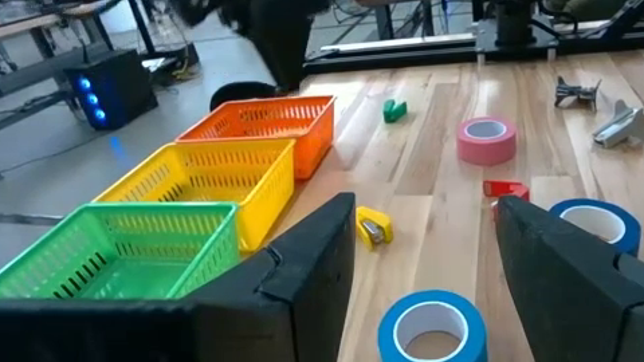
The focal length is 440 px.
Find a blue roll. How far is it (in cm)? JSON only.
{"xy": [434, 310], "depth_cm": 26.2}
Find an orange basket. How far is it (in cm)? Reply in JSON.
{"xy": [294, 117], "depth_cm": 53.7}
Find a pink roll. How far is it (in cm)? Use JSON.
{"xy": [487, 134], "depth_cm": 46.2}
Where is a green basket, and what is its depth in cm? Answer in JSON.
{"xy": [136, 250], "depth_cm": 36.9}
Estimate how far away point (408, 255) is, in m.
0.34
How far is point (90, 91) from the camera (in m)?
3.09
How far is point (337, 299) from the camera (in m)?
0.09
